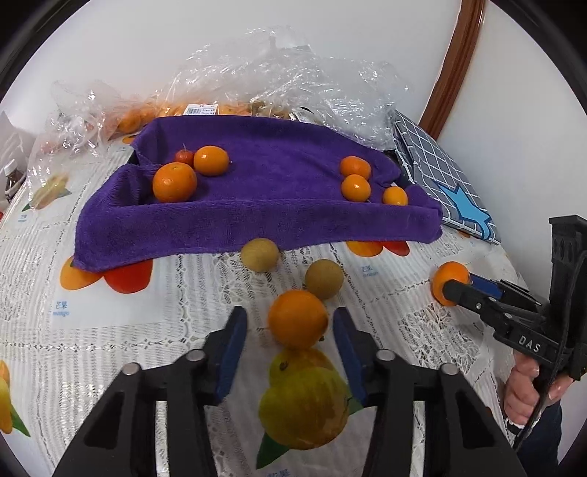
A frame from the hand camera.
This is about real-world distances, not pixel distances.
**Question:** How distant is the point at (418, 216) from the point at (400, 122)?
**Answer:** The point at (400, 122) and the point at (418, 216) are 29.9 centimeters apart.

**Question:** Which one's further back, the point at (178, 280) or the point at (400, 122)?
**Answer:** In terms of distance to the camera, between the point at (178, 280) and the point at (400, 122) the larger belongs to the point at (400, 122).

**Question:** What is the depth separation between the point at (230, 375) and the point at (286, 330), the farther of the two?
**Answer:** Behind the point at (230, 375), at a greater camera distance, sits the point at (286, 330), by 3.5 centimeters.

